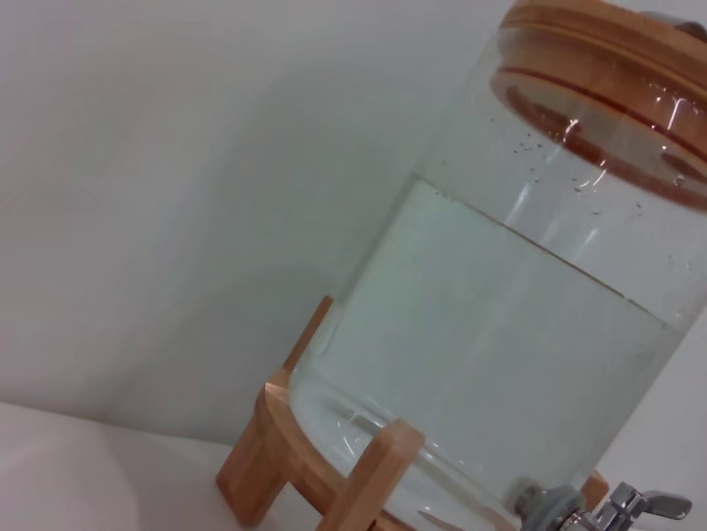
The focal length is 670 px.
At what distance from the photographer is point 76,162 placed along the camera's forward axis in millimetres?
356

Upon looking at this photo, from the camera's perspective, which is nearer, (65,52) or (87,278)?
(65,52)

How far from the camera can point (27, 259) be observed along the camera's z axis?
1.194ft

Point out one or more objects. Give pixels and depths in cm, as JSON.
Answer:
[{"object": "jar", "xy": [519, 333], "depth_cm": 27.4}, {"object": "faucet lever", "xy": [646, 508], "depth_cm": 28.7}]

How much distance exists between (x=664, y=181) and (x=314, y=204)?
21.5 cm

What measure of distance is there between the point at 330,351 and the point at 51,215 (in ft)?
0.553

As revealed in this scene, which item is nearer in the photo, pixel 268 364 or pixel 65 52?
pixel 65 52

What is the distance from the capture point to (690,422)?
2.325 ft

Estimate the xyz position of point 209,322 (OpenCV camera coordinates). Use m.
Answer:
(-0.086, 0.034, 0.426)

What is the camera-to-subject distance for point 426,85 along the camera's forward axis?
42.0cm

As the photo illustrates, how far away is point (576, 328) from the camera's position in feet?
0.886

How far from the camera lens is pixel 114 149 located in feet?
1.184

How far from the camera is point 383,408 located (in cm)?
30.4

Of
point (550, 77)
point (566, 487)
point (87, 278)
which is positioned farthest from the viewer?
point (87, 278)

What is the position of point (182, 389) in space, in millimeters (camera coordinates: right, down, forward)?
(-106, 79, 437)

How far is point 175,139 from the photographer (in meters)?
0.372

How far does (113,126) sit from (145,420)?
0.618 ft

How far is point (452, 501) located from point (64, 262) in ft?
0.786
